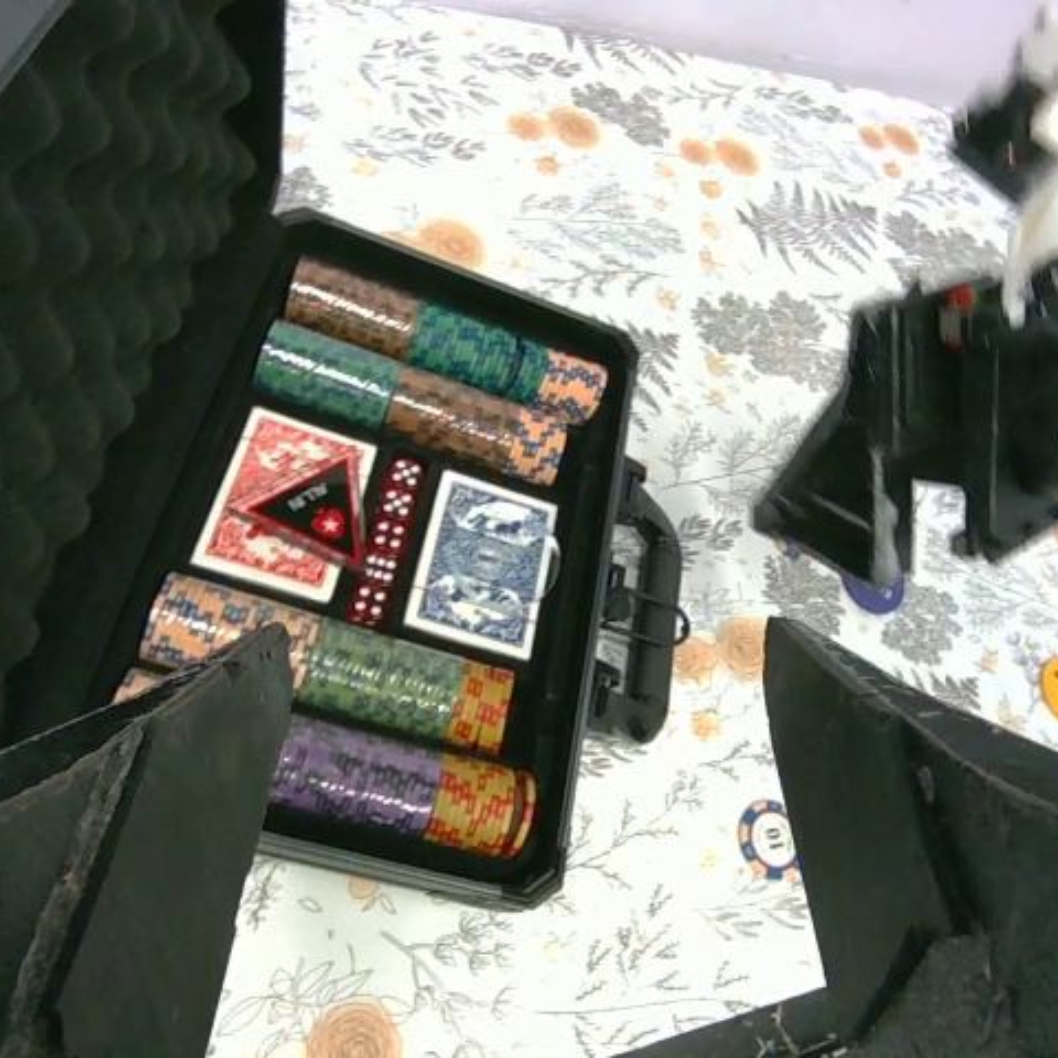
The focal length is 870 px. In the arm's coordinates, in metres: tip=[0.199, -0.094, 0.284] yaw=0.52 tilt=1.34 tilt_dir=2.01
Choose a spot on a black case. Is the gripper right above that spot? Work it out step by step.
Black case: at (34, 353)
Going straight down, the gripper lands at: (332, 832)
Offset right in the image ≈ -0.122 m
Offset up in the image ≈ 0.123 m
Image right, in the arm's axes = (cos(yaw), sin(yaw)) = (cos(0.52), sin(0.52)) = (0.868, 0.497)
Image up, in the arm's axes = (-sin(yaw), cos(yaw)) = (-0.497, 0.868)
Move = offset right × image right + offset up × image up = -0.122 × (0.868, 0.497) + 0.123 × (-0.497, 0.868) = (-0.167, 0.046) m
Goal = tip + move = (0.199, -0.094) + (-0.167, 0.046) = (0.032, -0.048) m
Distance to move = √((-0.167)² + 0.046²) = 0.173 m
Lined up (within 0.02 m)? 0.173 ≥ 0.02, so no
